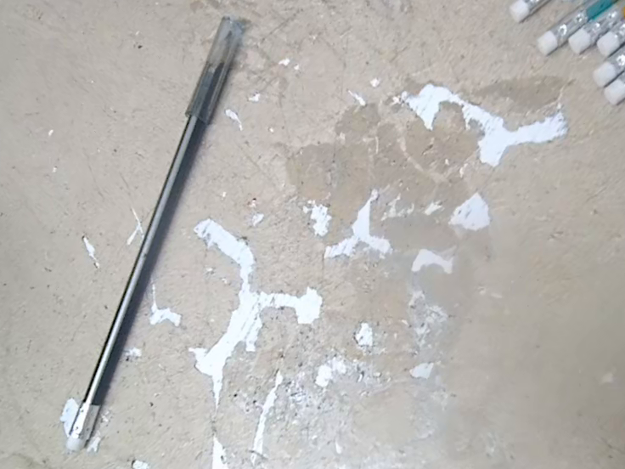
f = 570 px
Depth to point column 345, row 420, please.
about 0.212m
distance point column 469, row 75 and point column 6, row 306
about 0.238m
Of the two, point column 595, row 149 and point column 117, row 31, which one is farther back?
point column 117, row 31
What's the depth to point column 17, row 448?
about 0.272m
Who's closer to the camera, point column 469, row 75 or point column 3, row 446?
point column 469, row 75
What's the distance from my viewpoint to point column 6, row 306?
about 0.299m
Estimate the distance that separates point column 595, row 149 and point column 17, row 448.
about 0.274m
